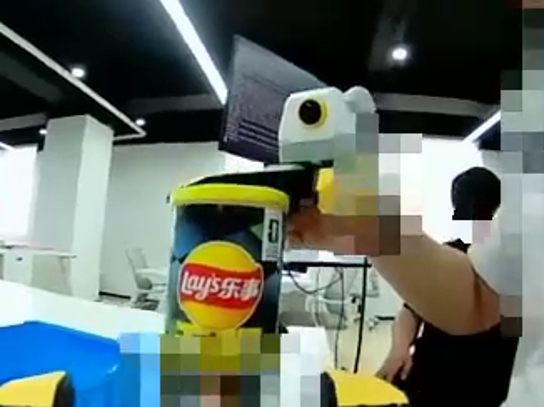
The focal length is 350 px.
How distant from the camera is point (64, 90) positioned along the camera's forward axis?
3628 mm

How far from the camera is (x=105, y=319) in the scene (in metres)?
0.694

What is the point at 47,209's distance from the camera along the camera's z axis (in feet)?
12.596

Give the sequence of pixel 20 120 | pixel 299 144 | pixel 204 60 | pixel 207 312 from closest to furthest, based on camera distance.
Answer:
pixel 207 312 < pixel 299 144 < pixel 204 60 < pixel 20 120

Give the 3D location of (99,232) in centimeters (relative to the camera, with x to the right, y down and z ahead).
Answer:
(-228.5, 39.1, 427.7)

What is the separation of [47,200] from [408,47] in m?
4.555

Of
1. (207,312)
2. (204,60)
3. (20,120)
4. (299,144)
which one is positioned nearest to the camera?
(207,312)

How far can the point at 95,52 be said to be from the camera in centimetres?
305.2

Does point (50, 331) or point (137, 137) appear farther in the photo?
point (137, 137)

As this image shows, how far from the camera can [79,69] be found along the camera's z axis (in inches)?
121.33

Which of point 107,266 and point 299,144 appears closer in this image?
point 299,144

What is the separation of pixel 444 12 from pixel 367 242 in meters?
3.042

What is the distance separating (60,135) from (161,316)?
4246 millimetres

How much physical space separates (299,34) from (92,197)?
321.7 cm

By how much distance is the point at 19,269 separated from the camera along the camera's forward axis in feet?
7.877

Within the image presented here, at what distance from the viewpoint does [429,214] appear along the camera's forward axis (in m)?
4.572

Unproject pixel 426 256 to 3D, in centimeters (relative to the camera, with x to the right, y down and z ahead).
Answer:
(17.4, 5.6, 36.2)

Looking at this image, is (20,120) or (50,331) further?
(20,120)

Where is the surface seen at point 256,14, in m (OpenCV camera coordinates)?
(-0.065, -1.599, 2.687)

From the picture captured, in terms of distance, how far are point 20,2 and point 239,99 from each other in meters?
2.731

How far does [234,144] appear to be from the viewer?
0.942m

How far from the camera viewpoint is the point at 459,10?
7.790 ft

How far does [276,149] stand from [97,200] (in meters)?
3.947
